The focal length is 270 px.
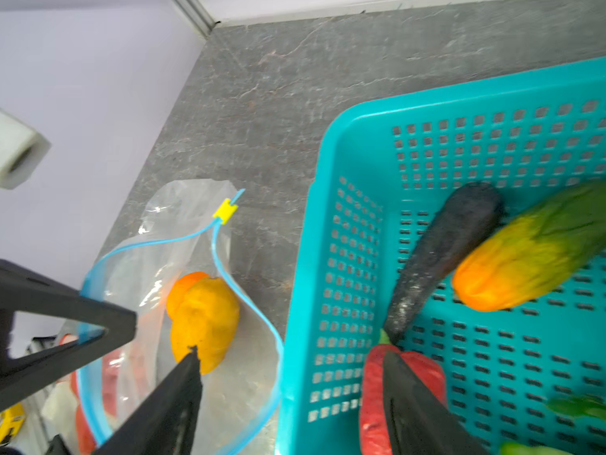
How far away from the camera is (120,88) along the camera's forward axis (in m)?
0.516

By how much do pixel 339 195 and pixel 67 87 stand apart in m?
0.551

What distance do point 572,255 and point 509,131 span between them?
8.5cm

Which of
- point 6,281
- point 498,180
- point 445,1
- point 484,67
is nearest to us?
point 6,281

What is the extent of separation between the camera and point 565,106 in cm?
16.7

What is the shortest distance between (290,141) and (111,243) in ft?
1.311

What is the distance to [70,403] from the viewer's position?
1.364 ft

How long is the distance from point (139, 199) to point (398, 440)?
0.551 metres

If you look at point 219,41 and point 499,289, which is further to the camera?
point 219,41

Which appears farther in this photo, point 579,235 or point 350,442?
point 350,442

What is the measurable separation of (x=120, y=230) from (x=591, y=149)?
2.058 feet

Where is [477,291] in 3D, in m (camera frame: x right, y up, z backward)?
(0.126, -0.043, -0.205)

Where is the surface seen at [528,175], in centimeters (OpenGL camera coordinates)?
(17.4, 3.8, -21.6)

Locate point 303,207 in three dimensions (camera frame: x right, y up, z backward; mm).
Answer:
(0, 24, -334)

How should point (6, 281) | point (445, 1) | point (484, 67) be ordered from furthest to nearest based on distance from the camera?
point (445, 1) > point (484, 67) > point (6, 281)

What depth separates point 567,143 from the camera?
0.187 meters

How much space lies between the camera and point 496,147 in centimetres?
20.2

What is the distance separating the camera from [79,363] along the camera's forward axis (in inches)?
5.64

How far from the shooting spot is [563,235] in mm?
186

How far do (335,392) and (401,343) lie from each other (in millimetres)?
78

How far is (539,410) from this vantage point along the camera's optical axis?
20.3 cm

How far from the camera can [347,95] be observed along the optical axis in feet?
1.148
